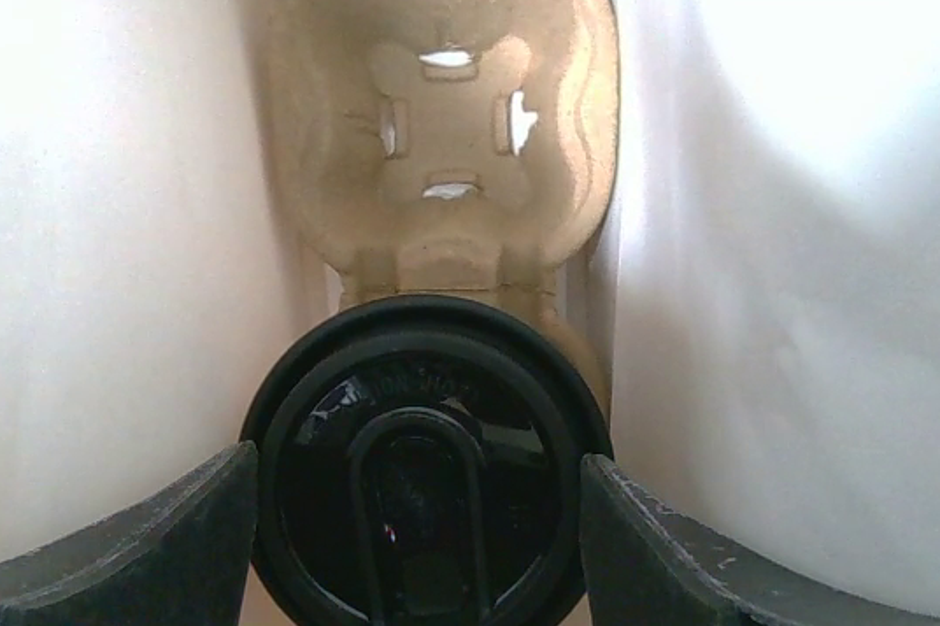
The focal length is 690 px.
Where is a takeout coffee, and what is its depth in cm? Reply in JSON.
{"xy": [423, 463], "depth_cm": 14.6}
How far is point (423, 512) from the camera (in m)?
0.14
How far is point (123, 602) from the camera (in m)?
0.09
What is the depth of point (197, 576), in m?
0.11
